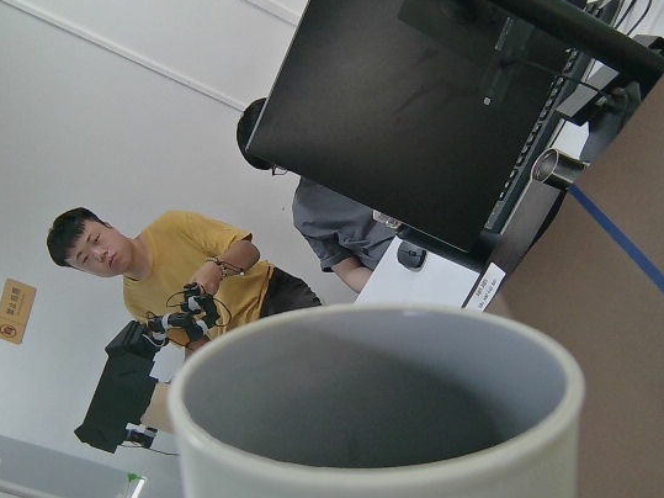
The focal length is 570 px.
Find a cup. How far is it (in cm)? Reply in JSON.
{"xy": [352, 429], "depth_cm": 15.3}
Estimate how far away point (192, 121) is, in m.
2.509
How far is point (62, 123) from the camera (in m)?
2.488
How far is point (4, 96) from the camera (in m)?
2.426
